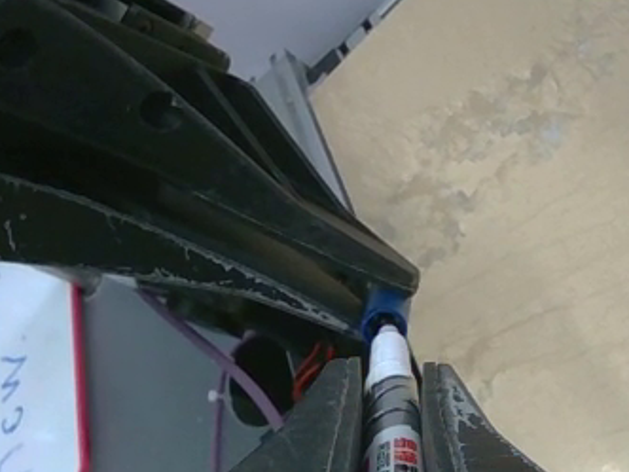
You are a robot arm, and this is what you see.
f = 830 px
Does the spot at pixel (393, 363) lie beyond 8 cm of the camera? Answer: yes
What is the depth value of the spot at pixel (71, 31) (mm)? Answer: 159 mm
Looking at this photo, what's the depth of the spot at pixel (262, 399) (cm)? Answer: 56.6 cm
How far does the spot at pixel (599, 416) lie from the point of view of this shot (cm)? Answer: 40.1 cm
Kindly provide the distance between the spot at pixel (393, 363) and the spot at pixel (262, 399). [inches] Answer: 16.9 in
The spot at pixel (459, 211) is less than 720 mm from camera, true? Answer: yes
